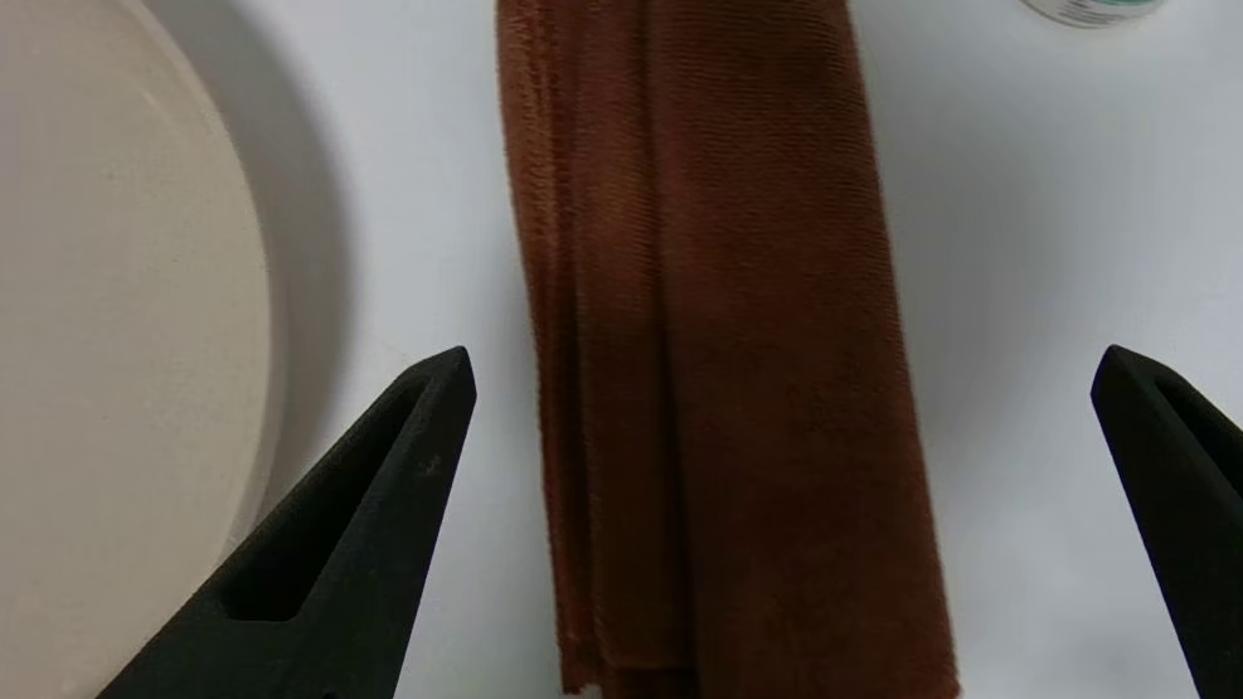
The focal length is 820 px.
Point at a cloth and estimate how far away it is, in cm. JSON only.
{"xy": [717, 365], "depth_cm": 17.1}
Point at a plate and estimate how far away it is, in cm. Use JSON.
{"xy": [51, 365], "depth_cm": 18.4}
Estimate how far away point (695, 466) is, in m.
0.168
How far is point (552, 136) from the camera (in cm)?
18.7
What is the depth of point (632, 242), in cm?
17.6
